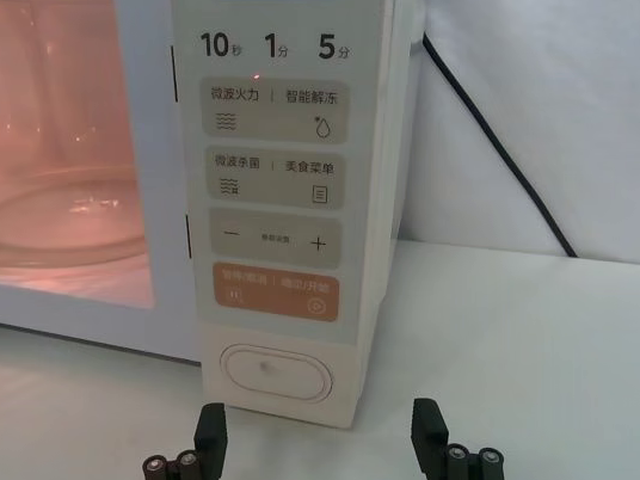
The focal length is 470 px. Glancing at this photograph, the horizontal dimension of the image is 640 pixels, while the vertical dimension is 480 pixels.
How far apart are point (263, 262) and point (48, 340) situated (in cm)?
20.2

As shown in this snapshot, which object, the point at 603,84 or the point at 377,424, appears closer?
the point at 377,424

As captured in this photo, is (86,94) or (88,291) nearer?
(88,291)

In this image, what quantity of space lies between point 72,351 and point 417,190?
0.346 m

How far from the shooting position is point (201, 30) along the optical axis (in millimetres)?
174

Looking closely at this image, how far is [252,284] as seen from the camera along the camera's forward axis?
212mm

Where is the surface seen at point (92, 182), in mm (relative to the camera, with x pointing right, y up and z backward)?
(-240, 61, -486)

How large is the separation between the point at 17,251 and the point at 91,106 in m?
0.246

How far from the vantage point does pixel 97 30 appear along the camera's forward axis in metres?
0.470

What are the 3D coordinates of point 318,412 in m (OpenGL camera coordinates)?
(-0.001, -0.087, -0.235)

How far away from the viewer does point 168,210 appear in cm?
20.8

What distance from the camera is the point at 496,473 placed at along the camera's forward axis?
0.143 m

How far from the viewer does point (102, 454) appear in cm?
23.0

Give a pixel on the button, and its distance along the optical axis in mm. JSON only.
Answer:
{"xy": [275, 374], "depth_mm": 230}

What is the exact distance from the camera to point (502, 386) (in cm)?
29.3

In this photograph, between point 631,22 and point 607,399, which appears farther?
point 631,22

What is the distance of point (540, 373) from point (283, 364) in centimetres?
18.1

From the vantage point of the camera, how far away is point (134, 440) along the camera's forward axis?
240 millimetres
